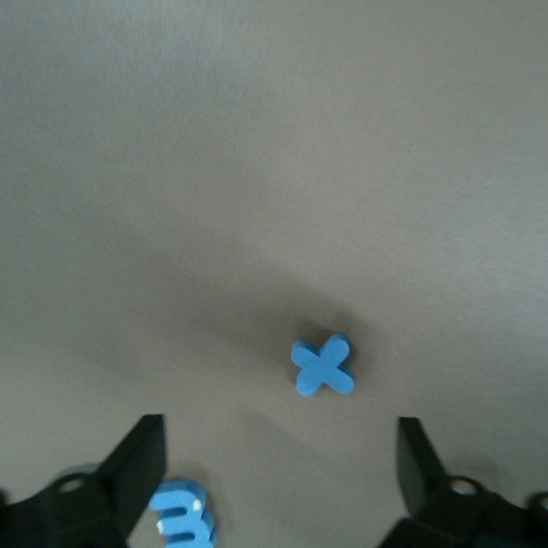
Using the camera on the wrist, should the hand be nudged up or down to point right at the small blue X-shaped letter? Up, toward the small blue X-shaped letter.
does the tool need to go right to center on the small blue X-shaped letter yes
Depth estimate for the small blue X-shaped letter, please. Maybe 18 cm.
